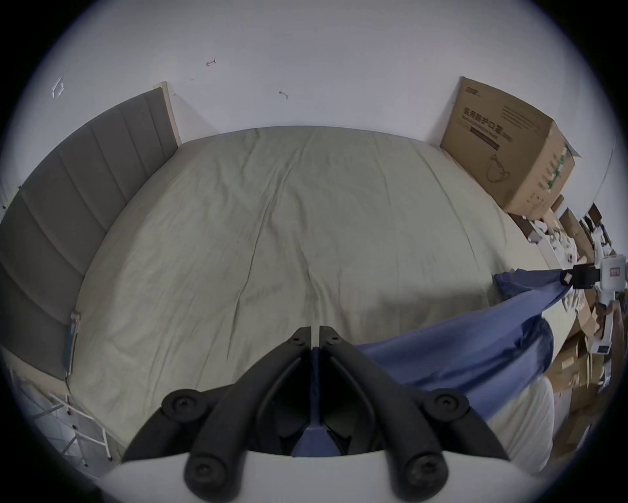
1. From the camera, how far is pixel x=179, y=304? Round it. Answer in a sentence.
Along the camera's viewing axis, pixel x=179, y=304 is 10 inches out.
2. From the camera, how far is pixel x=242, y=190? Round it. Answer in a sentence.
Along the camera's viewing axis, pixel x=242, y=190 is 17 inches out.
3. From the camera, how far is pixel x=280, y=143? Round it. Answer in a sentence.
Along the camera's viewing axis, pixel x=280, y=143 is 24 inches out.
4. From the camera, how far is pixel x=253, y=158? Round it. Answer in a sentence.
Along the camera's viewing axis, pixel x=253, y=158 is 21 inches out.
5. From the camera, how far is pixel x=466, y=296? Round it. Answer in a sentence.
Along the camera's viewing axis, pixel x=466, y=296 is 11 inches out.
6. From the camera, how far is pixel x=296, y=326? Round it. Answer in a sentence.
Along the camera's viewing axis, pixel x=296, y=326 is 10 inches out.
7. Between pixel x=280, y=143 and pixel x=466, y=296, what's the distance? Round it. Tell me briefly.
Straight-line distance, pixel x=280, y=143 to pixel x=466, y=296: 29 inches.
